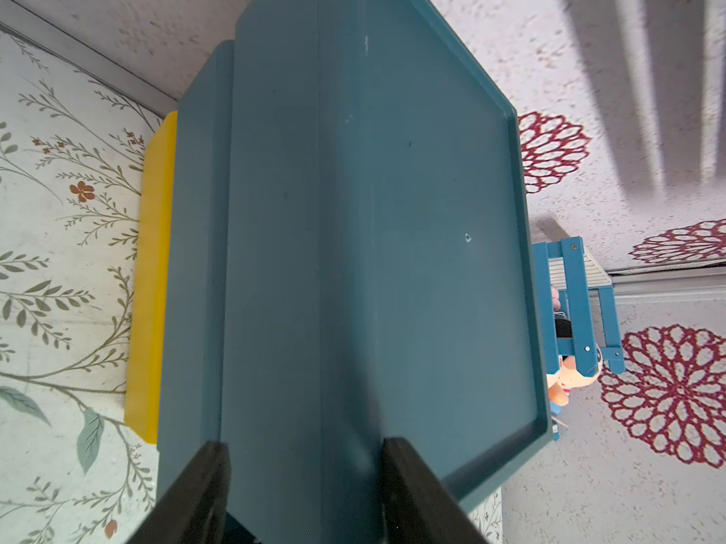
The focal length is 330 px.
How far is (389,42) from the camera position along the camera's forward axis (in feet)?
0.455

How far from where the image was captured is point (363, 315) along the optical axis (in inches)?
3.65

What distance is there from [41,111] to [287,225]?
0.779ft

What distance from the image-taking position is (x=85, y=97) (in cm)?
22.0

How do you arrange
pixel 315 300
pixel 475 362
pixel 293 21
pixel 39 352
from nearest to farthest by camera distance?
pixel 315 300, pixel 293 21, pixel 475 362, pixel 39 352

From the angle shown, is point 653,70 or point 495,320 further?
point 653,70

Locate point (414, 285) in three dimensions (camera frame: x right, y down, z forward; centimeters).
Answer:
(1.9, 0.5, 13.0)

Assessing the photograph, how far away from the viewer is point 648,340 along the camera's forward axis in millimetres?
730

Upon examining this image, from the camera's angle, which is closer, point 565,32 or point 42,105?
point 42,105

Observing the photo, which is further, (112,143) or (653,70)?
(653,70)

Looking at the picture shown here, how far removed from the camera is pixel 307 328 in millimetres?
94

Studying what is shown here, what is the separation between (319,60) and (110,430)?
0.852ft

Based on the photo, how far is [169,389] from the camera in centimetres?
15.7

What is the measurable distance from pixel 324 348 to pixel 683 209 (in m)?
0.581

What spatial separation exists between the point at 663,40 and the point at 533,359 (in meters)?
0.252

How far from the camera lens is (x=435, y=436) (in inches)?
5.04

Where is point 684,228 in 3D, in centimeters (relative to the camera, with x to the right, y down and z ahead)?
(44.1, -5.7, 53.3)

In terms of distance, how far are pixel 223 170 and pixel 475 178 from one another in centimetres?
13.4

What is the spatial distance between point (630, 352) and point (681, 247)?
243mm

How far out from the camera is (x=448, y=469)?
13.2 centimetres

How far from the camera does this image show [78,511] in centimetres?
19.2

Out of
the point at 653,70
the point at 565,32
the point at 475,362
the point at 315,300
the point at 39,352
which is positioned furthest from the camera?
the point at 653,70

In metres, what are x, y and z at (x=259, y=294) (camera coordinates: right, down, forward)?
(-0.038, 0.007, 0.113)
